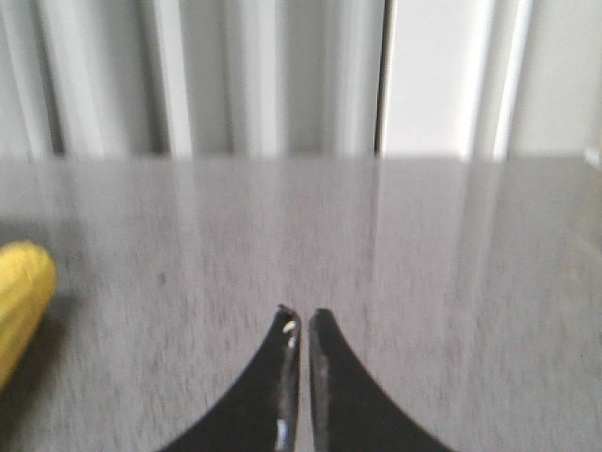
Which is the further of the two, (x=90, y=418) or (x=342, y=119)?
(x=342, y=119)

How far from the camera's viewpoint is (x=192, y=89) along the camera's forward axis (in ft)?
2.157

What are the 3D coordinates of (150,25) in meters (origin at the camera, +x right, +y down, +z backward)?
(-0.206, -0.253, -0.619)

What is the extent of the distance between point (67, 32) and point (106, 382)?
1.707 ft

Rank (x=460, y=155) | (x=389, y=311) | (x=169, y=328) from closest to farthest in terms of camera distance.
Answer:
(x=169, y=328) → (x=389, y=311) → (x=460, y=155)

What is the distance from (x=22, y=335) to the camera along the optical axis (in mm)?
237

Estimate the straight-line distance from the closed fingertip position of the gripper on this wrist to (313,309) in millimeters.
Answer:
204

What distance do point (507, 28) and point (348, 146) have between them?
10.66 inches

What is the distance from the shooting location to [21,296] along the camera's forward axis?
0.246 metres

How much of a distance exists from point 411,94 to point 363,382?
644 mm

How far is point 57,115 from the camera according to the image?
0.654m

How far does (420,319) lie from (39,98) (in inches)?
23.33

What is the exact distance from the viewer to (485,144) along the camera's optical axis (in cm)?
71.1

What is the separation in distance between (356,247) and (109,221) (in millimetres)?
245

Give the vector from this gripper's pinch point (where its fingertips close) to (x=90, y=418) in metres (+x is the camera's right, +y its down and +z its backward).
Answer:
(-0.105, 0.067, -0.109)

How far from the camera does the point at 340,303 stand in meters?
0.326

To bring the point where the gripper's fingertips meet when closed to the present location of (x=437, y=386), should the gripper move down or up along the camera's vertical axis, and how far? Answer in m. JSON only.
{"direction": "down", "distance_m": 0.060}

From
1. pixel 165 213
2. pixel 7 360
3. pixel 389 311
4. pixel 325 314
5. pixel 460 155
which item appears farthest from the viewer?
pixel 460 155

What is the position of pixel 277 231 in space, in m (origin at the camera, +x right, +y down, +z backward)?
(-0.026, 0.015, -0.443)

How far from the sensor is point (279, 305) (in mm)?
312

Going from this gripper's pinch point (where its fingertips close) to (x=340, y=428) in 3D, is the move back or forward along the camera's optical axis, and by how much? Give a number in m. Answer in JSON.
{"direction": "back", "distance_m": 0.052}

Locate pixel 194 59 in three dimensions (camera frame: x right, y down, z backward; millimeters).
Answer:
(-153, -216, -642)

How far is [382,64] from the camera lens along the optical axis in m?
0.661

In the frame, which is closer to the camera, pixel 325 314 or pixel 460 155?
pixel 325 314

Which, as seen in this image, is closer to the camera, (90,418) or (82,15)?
(90,418)

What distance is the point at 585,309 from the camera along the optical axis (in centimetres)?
32.5

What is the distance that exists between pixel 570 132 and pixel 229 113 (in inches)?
20.56
